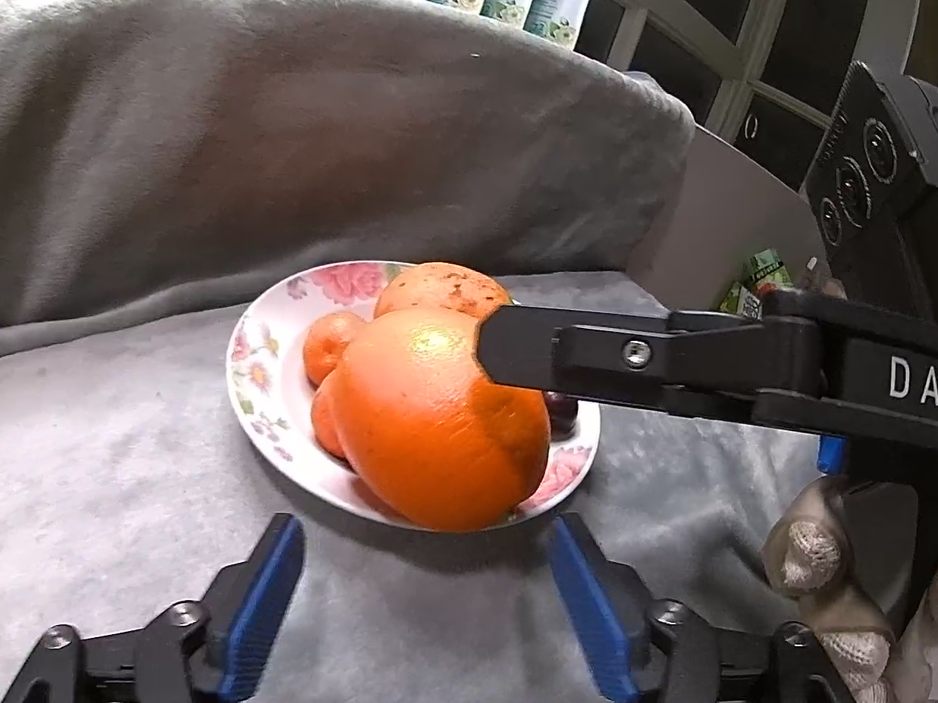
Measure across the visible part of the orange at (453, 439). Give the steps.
Physical span ≈ 6.9 cm
Opposite edges: (359, 334), (513, 506)
Span in the image = √((513 − 359)² + (506 − 334)²) = 231 px
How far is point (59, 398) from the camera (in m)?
0.180
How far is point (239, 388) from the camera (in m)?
0.178
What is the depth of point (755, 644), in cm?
6.3
